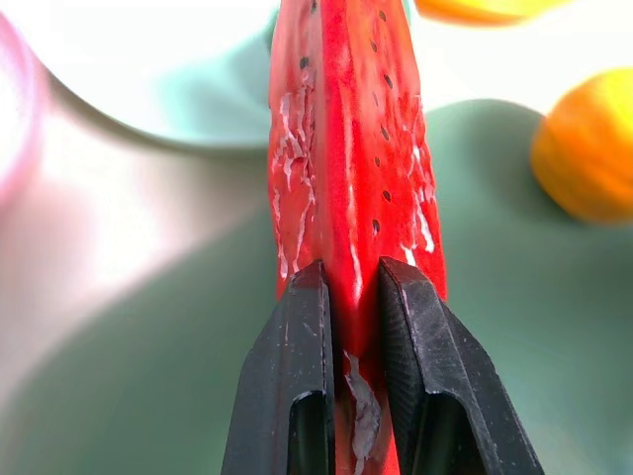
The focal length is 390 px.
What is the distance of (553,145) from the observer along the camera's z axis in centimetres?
17.4

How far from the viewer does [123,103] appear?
0.612 feet

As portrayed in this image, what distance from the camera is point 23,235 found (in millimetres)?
164

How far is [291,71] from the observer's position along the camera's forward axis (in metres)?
0.110

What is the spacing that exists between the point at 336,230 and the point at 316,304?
1.9 cm

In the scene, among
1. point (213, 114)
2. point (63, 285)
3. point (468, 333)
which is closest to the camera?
point (468, 333)

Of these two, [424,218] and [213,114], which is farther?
[213,114]

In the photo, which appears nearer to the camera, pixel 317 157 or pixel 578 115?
pixel 317 157

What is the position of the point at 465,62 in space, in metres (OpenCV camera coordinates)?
(0.095, -0.113, 0.247)

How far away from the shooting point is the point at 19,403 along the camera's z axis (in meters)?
0.138

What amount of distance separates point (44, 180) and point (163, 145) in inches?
2.14

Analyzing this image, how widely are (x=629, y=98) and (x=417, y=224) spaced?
121 mm

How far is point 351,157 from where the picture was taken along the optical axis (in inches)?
3.45

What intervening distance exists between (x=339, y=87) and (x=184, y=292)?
109 mm

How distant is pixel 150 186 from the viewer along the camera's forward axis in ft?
0.594

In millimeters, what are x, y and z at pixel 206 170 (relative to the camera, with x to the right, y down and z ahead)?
(-53, -33, 187)

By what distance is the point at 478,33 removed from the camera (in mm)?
262

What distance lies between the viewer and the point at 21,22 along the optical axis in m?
0.189

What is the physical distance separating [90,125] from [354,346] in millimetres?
177

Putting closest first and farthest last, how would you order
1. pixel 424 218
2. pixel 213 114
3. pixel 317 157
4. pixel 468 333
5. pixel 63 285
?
pixel 468 333, pixel 317 157, pixel 424 218, pixel 63 285, pixel 213 114

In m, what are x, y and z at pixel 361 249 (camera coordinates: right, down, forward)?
(0.010, 0.002, 0.085)

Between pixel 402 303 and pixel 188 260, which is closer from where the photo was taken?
pixel 402 303
